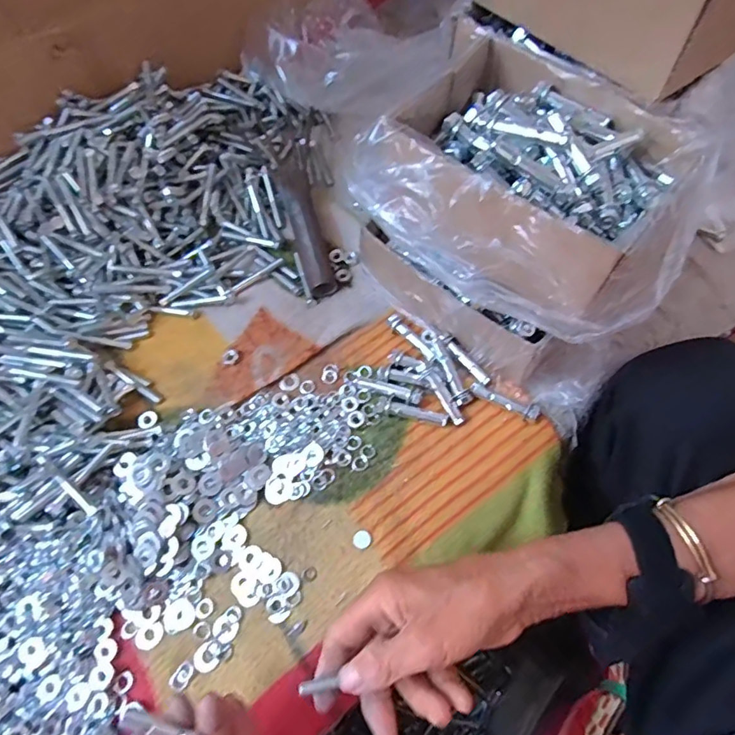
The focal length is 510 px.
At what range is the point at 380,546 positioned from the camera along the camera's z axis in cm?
37.0

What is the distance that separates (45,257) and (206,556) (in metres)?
0.30

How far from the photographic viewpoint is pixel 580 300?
306 mm

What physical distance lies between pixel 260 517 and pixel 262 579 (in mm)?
44

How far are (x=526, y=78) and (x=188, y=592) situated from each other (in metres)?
0.44

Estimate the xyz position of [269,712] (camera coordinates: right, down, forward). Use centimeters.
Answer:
(-6.5, 23.1, 34.1)

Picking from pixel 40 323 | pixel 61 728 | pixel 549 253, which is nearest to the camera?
pixel 549 253

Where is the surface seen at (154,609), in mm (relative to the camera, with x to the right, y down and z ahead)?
(-151, 172, 365)

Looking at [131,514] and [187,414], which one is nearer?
[131,514]

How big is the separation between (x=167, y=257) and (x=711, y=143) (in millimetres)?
430

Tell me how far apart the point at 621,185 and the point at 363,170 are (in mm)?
171

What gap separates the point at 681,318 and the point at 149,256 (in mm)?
479

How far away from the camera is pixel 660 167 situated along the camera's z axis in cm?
34.2

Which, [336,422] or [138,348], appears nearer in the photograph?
[336,422]

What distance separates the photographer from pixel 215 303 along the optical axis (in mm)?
460

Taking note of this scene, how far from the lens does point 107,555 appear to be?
36.1 cm

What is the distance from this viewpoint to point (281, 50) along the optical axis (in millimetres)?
515

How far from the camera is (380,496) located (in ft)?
1.26

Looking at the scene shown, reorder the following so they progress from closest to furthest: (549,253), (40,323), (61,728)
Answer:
(549,253) → (61,728) → (40,323)

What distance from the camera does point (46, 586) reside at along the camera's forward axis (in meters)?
0.36

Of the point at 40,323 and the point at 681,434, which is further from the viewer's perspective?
the point at 40,323

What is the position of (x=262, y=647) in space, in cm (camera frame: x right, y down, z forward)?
(-7.1, 19.1, 34.7)

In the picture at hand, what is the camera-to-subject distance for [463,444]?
0.40m
